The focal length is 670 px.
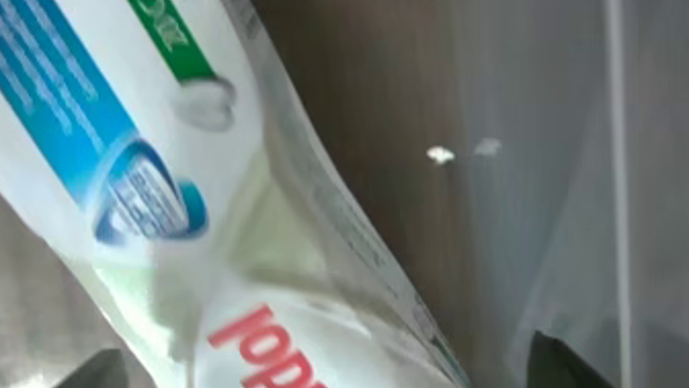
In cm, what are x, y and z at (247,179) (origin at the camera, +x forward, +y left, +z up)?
(9.6, 1.4, 0.2)

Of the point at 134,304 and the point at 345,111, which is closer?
the point at 134,304

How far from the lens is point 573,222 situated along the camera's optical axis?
0.506ft

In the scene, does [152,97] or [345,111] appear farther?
[345,111]

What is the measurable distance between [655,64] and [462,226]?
2.12 inches

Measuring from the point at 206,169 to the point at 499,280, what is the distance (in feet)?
0.284

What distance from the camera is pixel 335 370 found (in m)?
0.107

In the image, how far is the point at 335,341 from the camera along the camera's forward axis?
0.105 m

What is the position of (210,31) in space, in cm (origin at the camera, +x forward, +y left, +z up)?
(8.8, 1.8, 2.2)

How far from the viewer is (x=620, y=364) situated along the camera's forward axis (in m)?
0.166

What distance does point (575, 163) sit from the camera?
0.150 metres

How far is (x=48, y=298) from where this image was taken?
0.149m

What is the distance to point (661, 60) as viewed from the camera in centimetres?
14.5

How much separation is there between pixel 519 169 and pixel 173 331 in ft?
0.278

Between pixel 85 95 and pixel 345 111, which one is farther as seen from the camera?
pixel 345 111

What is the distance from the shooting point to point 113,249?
0.308ft

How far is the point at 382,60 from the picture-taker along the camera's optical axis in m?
0.139

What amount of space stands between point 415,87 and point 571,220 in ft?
0.156

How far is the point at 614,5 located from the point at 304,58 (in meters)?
0.066

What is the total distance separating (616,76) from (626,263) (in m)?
0.044

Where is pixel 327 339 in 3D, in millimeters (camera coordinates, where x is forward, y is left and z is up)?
(105, 3, -22)
